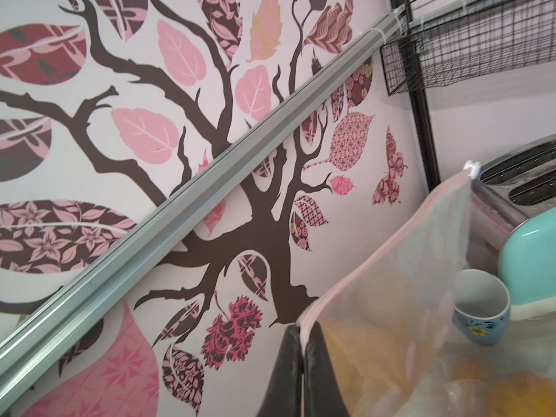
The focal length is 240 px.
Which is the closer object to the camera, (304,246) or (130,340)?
(130,340)

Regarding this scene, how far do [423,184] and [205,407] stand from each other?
69.2 centimetres

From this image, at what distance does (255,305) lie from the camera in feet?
1.140

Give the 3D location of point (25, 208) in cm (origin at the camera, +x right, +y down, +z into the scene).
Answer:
(-18.6, -0.1, 19.8)

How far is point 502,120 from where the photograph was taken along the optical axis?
1.653ft

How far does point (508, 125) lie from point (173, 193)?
0.693 m

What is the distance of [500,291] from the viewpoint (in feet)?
1.109

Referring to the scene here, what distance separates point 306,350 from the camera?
0.080 meters

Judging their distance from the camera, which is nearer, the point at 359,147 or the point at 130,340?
the point at 130,340

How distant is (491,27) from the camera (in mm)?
424

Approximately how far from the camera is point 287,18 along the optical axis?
328mm

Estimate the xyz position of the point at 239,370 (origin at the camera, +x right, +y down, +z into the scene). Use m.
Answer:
(-0.050, 0.203, 0.340)

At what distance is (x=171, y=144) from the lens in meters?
0.255

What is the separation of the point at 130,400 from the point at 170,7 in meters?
0.359

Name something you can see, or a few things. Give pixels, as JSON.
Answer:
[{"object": "white slider", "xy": [472, 167]}, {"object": "zipper bag", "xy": [400, 279]}]

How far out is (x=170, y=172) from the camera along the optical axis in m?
0.257

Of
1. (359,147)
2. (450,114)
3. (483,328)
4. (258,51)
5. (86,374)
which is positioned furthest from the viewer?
(450,114)

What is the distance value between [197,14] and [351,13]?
291mm
